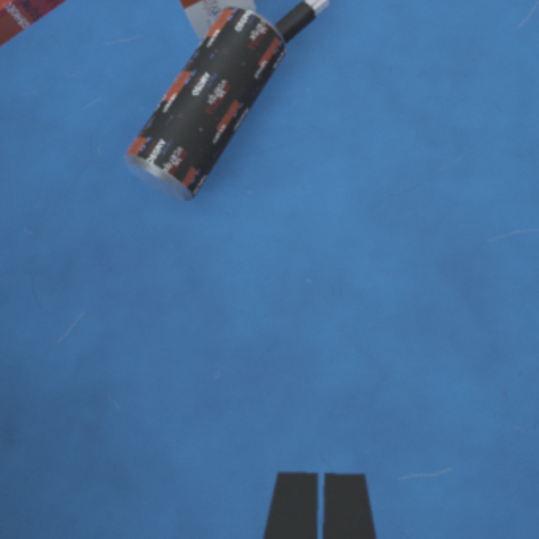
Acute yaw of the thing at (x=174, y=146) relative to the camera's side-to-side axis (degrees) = 59
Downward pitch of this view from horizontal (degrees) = 69
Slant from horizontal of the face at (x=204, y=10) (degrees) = 90
